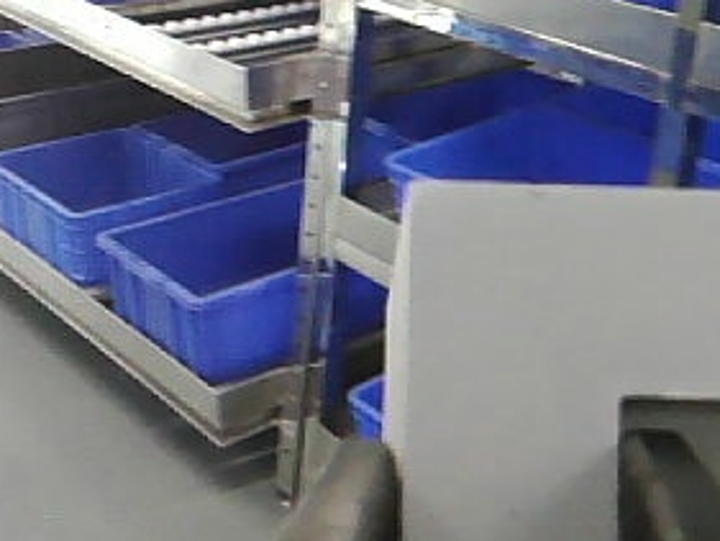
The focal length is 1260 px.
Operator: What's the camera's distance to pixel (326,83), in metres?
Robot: Roughly 1.984 metres.
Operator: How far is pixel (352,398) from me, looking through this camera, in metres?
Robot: Roughly 2.015 metres from the viewpoint.
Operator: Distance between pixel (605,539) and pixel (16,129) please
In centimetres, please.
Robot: About 282.2 centimetres, straight-line.
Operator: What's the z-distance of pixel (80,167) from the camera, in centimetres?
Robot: About 280.7 centimetres.
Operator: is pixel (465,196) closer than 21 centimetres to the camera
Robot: Yes
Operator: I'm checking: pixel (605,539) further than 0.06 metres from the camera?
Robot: Yes
